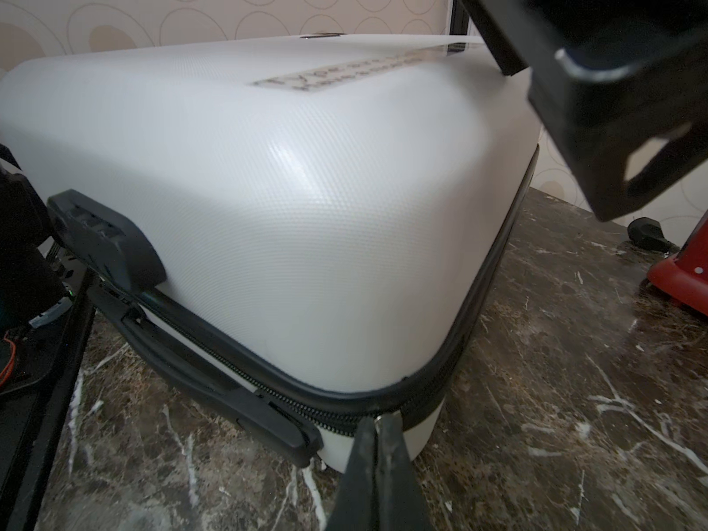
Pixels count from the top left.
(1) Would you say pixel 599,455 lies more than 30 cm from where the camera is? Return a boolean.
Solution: False
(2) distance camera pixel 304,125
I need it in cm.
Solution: Approximately 7.4 cm.
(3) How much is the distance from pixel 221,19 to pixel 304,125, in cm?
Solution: Approximately 60.3 cm.
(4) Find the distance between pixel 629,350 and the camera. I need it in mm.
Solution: Approximately 264 mm.
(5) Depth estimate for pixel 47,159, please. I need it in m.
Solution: Approximately 0.143 m.
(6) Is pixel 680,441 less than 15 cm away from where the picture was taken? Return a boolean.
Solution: False
